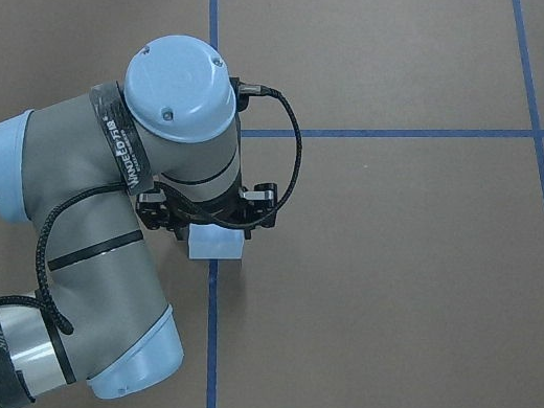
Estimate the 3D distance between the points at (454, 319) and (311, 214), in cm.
20.0
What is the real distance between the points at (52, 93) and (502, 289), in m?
0.591
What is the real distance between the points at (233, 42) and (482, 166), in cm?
34.9
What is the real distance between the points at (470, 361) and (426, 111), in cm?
31.1
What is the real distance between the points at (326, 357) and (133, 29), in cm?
48.1
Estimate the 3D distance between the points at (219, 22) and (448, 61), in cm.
30.0
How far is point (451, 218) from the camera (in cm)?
86.1
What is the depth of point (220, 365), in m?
0.797
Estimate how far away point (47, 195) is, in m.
0.527
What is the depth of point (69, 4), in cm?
96.5
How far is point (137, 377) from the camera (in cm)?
52.7
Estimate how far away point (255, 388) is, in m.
0.791
